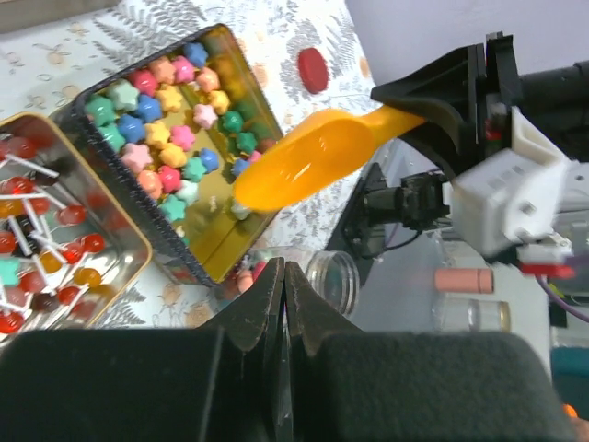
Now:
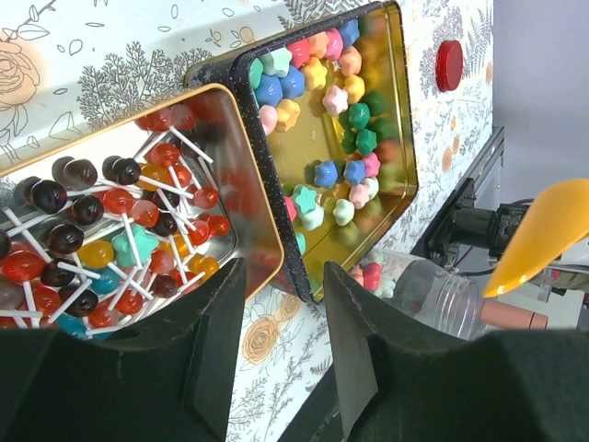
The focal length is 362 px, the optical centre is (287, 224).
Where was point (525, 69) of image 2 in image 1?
[396, 56]
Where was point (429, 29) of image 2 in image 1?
[280, 43]
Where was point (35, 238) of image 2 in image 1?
out of view
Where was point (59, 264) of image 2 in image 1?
out of view
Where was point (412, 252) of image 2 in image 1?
[330, 244]
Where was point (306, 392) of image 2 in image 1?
hidden
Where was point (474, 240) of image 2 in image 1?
[388, 218]
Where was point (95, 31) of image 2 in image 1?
out of view
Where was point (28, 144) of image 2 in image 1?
out of view
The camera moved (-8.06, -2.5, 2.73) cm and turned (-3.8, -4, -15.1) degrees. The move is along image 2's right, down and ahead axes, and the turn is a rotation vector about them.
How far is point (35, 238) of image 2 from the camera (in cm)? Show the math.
Same point in image 1: out of view, so can't triangulate
Depth ≈ 16.4 cm
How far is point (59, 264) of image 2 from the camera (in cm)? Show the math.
Same point in image 1: out of view, so can't triangulate
Depth ≈ 15.3 cm
